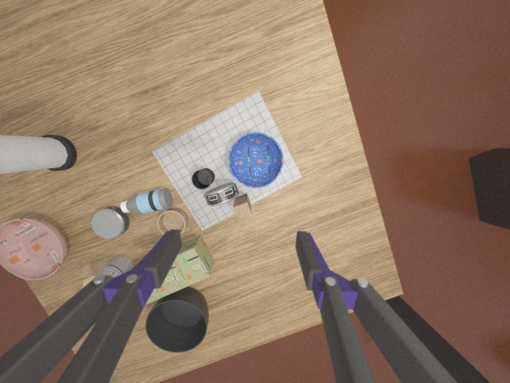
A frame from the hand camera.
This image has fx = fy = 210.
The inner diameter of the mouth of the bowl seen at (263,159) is 13.0 cm.
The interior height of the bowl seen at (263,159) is 4.3 cm.
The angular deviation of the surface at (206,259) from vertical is 0°.
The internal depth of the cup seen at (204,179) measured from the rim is 5.7 cm.
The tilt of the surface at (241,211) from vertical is 90°.
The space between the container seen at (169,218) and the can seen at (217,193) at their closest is 7.9 cm.
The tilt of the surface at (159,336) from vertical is 4°.
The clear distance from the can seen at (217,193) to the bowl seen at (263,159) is 0.9 cm.
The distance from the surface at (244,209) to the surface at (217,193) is 7.4 cm.
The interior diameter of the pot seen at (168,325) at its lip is 15.9 cm.
